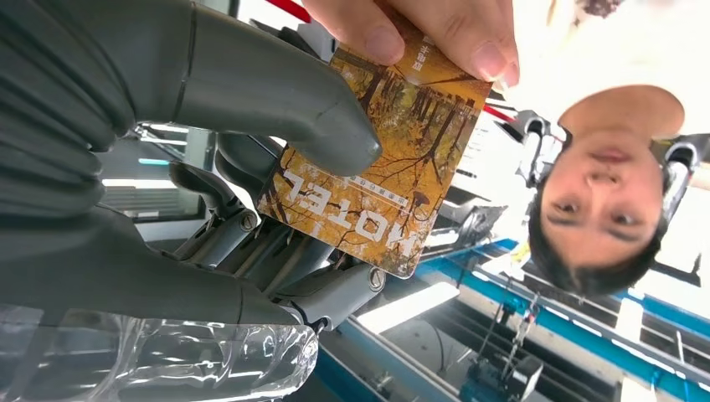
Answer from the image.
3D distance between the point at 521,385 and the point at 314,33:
185.6 cm
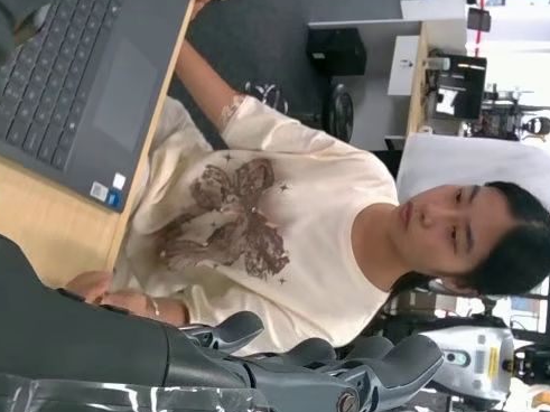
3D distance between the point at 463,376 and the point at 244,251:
138.4 cm
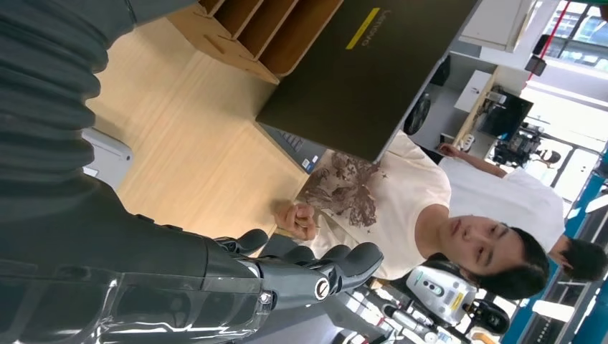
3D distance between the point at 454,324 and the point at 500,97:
193.3 cm
